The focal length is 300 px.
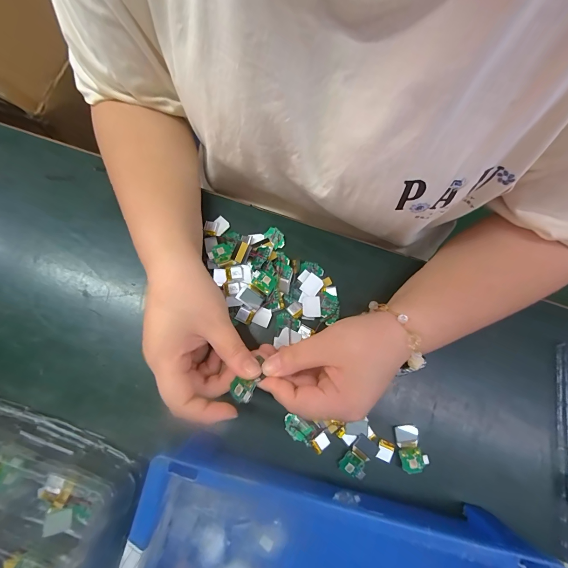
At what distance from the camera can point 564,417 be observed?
0.944 feet

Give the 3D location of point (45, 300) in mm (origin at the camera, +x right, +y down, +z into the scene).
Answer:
(-254, 18, 322)

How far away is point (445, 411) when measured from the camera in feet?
0.968

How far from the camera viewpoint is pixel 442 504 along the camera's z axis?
273 millimetres

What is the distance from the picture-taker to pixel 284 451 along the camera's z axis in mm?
291

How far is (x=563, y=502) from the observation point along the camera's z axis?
27.4 centimetres

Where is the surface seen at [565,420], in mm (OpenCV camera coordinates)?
(271, 131, 287)

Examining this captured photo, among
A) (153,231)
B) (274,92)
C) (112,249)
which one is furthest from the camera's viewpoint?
(112,249)

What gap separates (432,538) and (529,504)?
0.462 feet

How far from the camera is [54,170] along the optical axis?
353mm

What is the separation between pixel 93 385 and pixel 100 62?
29.6 centimetres

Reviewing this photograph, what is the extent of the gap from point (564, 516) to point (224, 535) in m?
0.305

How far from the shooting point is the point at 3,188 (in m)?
0.348

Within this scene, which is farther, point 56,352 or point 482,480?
point 56,352

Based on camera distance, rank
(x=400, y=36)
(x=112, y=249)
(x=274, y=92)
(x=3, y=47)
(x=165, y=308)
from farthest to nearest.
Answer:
(x=3, y=47), (x=112, y=249), (x=165, y=308), (x=274, y=92), (x=400, y=36)

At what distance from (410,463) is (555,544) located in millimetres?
142

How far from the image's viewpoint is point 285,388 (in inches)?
8.95

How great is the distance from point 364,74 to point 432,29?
0.042 meters

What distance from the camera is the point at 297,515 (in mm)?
243

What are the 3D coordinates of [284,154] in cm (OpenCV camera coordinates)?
(0.1, -10.1, 23.3)

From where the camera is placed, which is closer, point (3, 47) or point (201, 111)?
point (201, 111)

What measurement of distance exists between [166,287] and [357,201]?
0.167 m

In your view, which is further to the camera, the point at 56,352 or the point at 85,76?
the point at 56,352
